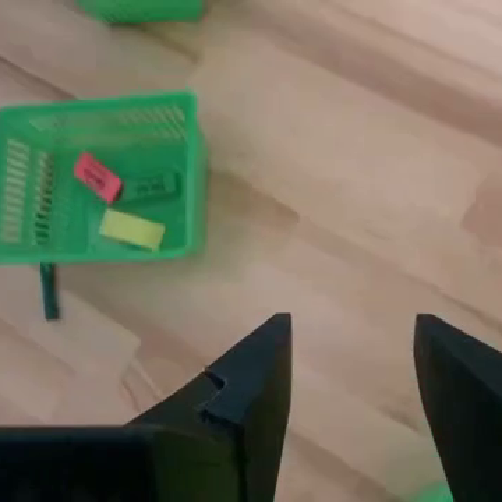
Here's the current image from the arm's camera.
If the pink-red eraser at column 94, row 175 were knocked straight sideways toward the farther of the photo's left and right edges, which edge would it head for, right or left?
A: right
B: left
A
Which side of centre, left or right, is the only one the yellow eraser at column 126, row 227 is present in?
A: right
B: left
B
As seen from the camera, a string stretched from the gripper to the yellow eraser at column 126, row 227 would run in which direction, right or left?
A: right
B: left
B
